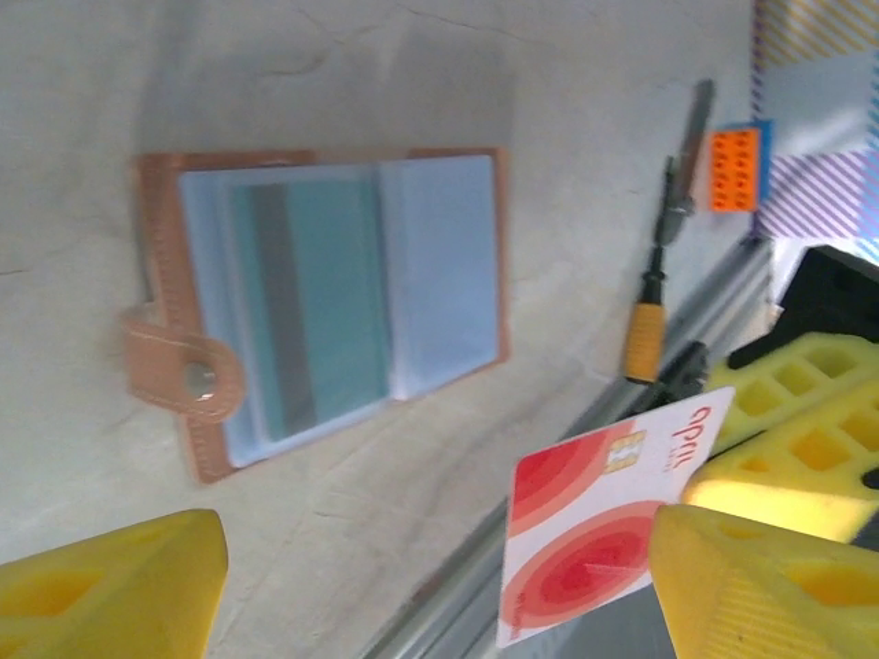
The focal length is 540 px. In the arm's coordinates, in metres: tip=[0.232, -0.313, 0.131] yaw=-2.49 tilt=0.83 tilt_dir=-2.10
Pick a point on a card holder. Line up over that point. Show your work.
Card holder: at (324, 308)
Spot straight below the gripper: (187, 405)
Offset right in the picture ≈ 0.046 m
Offset up in the picture ≈ 0.027 m
Picture right, in the arm's axes = (cos(yaw), sin(yaw)) = (cos(-2.49), sin(-2.49)) = (-0.795, -0.606)
Picture up, in the arm's axes = (-sin(yaw), cos(yaw)) = (0.606, -0.795)
Move = offset right × picture right + offset up × picture up = 0.046 × (-0.795, -0.606) + 0.027 × (0.606, -0.795) = (-0.020, -0.049) m
Goal = tip + move = (0.232, -0.313) + (-0.020, -0.049) = (0.212, -0.362) m
Length of the move = √((-0.020)² + (-0.049)²) = 0.053 m
Lined up before the move (within 0.02 m)? 0.053 ≥ 0.02, so no
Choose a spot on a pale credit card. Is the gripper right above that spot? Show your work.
Pale credit card: at (613, 521)
Spot straight below the gripper: (187, 405)
Offset right in the picture ≈ 0.056 m
Offset up in the picture ≈ -0.019 m
Picture right, in the arm's axes = (cos(yaw), sin(yaw)) = (cos(-2.49), sin(-2.49)) = (-0.795, -0.606)
Picture up, in the arm's axes = (-sin(yaw), cos(yaw)) = (0.606, -0.795)
Move = offset right × picture right + offset up × picture up = 0.056 × (-0.795, -0.606) + (-0.019) × (0.606, -0.795) = (-0.056, -0.019) m
Goal = tip + move = (0.232, -0.313) + (-0.056, -0.019) = (0.176, -0.332) m
Length of the move = √((-0.056)² + (-0.019)²) = 0.059 m
Lined up (within 0.02 m)? 0.059 ≥ 0.02, so no
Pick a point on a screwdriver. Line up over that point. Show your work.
Screwdriver: at (646, 330)
Spot straight below the gripper: (187, 405)
Offset right in the picture ≈ 0.301 m
Offset up in the picture ≈ -0.014 m, after correcting for the viewing angle (in raw pixels, the point is above the landing spot)
Picture right, in the arm's axes = (cos(yaw), sin(yaw)) = (cos(-2.49), sin(-2.49)) = (-0.795, -0.606)
Picture up, in the arm's axes = (-sin(yaw), cos(yaw)) = (0.606, -0.795)
Move = offset right × picture right + offset up × picture up = 0.301 × (-0.795, -0.606) + (-0.014) × (0.606, -0.795) = (-0.248, -0.171) m
Goal = tip + move = (0.232, -0.313) + (-0.248, -0.171) = (-0.016, -0.484) m
Length of the move = √((-0.248)² + (-0.171)²) = 0.301 m
Lined up before the move (within 0.02 m)? 0.301 ≥ 0.02, so no
